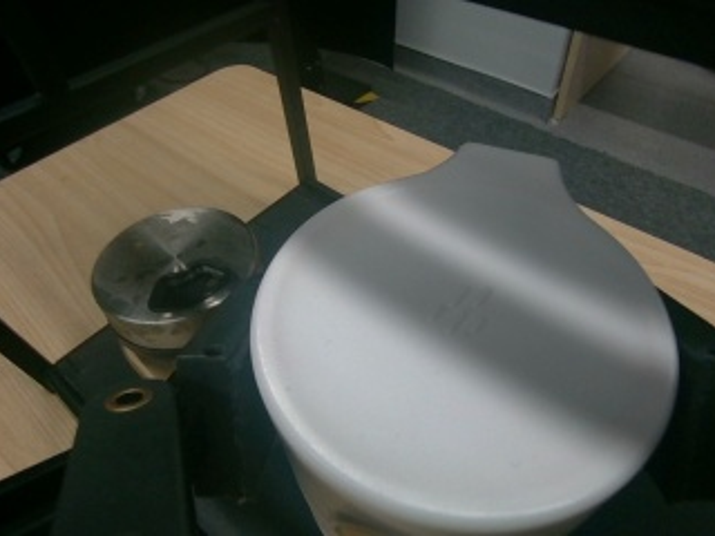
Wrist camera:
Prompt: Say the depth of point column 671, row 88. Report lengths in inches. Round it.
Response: about 63 in

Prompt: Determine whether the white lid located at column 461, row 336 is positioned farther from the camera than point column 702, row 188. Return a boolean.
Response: false

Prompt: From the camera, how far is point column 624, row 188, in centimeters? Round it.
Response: about 129 cm

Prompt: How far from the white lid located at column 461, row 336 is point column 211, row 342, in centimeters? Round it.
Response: about 4 cm

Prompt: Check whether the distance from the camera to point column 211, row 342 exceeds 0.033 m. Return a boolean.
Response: true

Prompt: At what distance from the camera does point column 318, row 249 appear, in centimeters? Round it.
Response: about 8 cm

